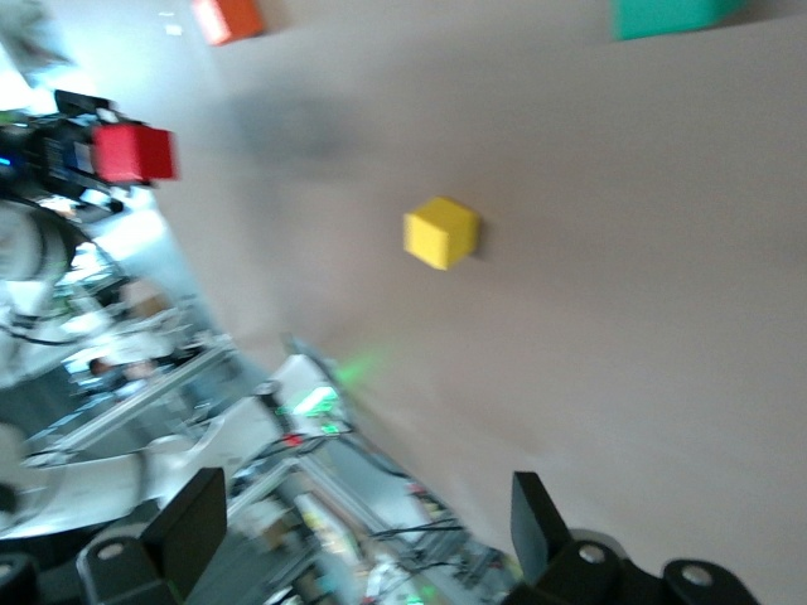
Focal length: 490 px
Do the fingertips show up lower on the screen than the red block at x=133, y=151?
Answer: yes
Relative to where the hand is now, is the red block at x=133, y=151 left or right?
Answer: left
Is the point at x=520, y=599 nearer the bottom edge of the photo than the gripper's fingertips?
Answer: yes
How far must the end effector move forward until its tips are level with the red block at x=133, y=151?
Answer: 0.326 metres
